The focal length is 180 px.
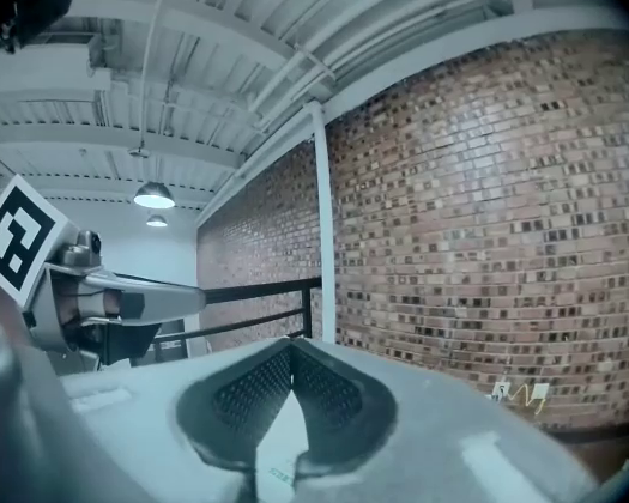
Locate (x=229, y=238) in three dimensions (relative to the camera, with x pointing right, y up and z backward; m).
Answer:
(-1.531, 0.225, -3.044)

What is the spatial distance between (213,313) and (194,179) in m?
3.039

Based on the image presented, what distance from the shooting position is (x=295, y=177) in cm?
179.5

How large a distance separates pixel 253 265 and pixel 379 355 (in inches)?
73.89

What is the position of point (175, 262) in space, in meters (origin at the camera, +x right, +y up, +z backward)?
(-4.206, -0.370, -4.584)

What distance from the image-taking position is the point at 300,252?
1.741 metres

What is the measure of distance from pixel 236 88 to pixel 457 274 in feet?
8.164

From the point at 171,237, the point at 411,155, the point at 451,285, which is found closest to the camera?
the point at 451,285

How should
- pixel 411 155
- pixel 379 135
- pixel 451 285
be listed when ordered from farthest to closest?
pixel 379 135, pixel 411 155, pixel 451 285

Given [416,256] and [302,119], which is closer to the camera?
[416,256]

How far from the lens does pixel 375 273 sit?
47.76 inches

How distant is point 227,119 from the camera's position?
155.8 centimetres

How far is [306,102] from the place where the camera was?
5.487 ft

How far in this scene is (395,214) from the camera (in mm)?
1118

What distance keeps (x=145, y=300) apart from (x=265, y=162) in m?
2.472

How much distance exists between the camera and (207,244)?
417.9cm

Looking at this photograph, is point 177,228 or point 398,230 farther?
point 177,228

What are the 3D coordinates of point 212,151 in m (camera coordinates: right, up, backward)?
(-1.530, 1.548, -2.296)

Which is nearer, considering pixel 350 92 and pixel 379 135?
pixel 379 135

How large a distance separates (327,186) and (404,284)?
85.9cm

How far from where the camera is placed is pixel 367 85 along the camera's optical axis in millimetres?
1164

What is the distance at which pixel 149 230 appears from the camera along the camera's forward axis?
157.98 inches

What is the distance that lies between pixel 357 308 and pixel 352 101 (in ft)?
5.516
